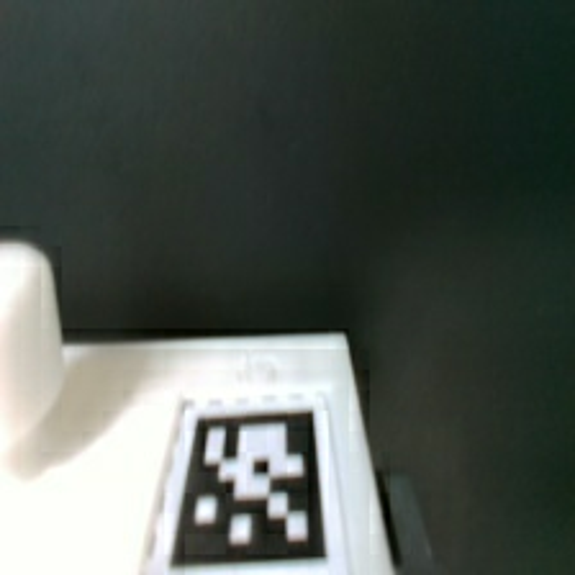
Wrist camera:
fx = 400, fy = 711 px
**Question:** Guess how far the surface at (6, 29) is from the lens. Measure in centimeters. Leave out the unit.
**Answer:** 9.3

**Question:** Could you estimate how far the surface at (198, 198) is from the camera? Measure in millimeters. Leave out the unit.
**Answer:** 103

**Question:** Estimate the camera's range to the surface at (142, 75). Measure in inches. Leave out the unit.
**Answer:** 3.8

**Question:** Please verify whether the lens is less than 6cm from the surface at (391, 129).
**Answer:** No

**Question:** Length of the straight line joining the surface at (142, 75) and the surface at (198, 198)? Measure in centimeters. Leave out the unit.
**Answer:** 2.1

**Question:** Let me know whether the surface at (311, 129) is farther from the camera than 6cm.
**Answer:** Yes

